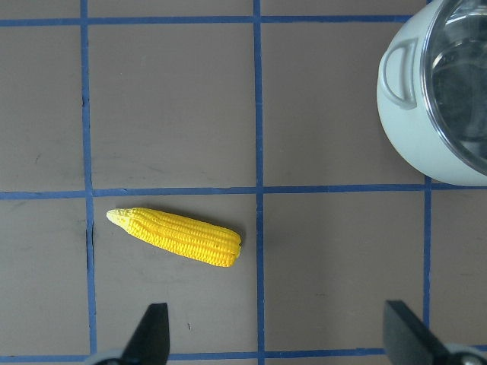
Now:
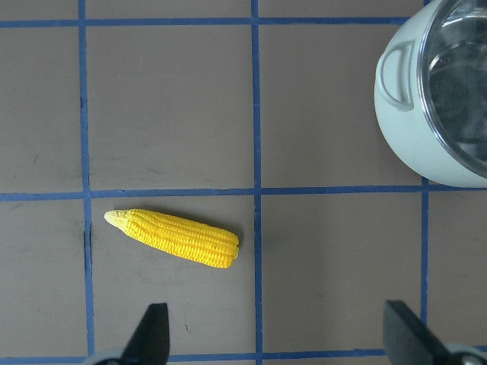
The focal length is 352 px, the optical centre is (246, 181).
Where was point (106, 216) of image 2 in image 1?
[108, 215]
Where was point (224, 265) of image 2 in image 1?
[226, 264]
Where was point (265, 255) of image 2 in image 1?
[267, 253]
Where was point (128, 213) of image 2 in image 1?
[131, 211]
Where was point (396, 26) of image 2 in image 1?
[399, 24]
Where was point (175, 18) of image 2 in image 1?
[177, 17]
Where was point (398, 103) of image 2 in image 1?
[401, 101]
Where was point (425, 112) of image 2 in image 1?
[428, 110]
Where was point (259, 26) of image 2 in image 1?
[261, 24]
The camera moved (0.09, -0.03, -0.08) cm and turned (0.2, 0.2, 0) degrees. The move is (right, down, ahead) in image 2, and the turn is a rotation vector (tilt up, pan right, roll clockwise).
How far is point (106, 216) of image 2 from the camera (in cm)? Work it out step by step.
Same point in image 1: (108, 215)
Lens distortion: small
Without the rotation = (108, 215) rotated by (-0.2, -0.2, 0) degrees = (107, 216)
Parallax in x = 107 - 106 = 1 px, too small to triangulate
Estimated depth ≈ 47.1 cm
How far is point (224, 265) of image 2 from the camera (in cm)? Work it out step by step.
Same point in image 1: (226, 264)
Lens distortion: small
Without the rotation = (226, 264) rotated by (-0.2, -0.2, 0) degrees = (225, 265)
Parallax in x = 225 - 224 = 1 px, too small to triangulate
Estimated depth ≈ 45.7 cm
